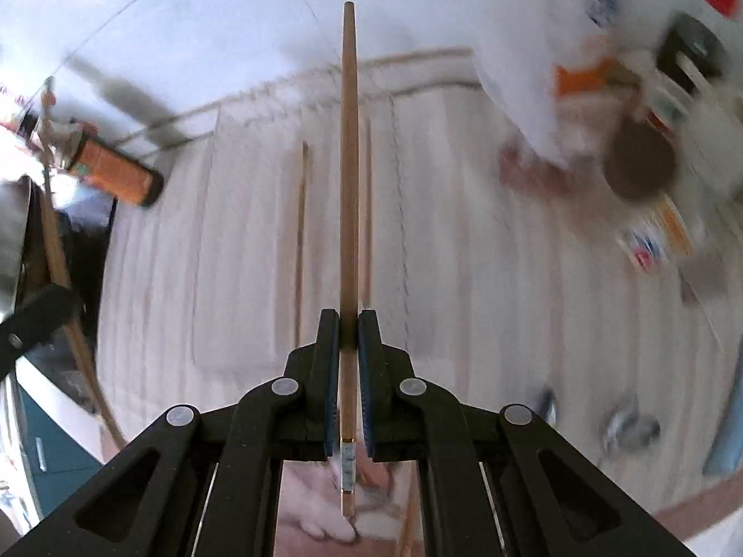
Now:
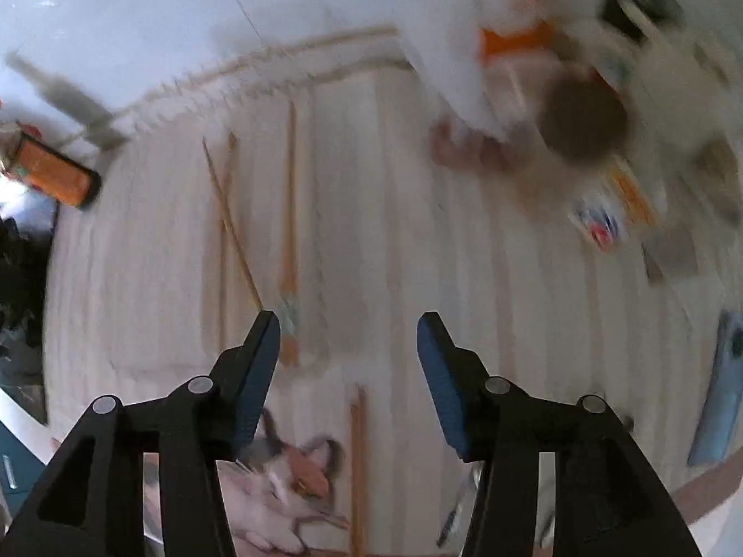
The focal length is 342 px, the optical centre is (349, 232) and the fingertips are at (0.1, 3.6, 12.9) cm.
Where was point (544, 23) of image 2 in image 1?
[607, 62]
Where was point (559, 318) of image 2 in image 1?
[603, 331]
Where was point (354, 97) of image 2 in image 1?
[425, 114]
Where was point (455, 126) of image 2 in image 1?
[522, 151]
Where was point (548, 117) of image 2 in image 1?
[608, 156]
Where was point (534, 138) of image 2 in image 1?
[593, 170]
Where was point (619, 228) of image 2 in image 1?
[661, 254]
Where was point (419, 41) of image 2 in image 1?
[494, 71]
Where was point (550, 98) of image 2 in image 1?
[610, 139]
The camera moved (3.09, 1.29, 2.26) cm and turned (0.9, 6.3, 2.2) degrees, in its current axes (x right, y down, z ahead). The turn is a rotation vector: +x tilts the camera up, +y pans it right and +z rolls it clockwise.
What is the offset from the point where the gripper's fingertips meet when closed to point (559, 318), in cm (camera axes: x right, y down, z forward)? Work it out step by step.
Match in image 1: (603, 331)
Lens distortion: too large to triangulate
Depth by eye ≈ 21.2 cm
Right of the camera ≈ 15.5 cm
Down from the camera ≈ 6.4 cm
From the fingertips = (right, down, depth) − fingertips = (15.5, 6.4, 21.2) − (0.1, 3.6, 12.9) = (15.4, 2.8, 8.3) cm
Between the fingers? no
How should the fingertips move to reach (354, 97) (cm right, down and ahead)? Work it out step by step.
Match in image 1: (425, 114)
Lens distortion: too large to triangulate
Depth by eye ≈ 30.9 cm
Right of the camera ≈ 0.5 cm
Down from the camera ≈ -12.8 cm
From the fingertips = (right, down, depth) − fingertips = (0.5, -12.8, 30.9) − (0.1, 3.6, 12.9) = (0.4, -16.4, 18.0) cm
Between the fingers? no
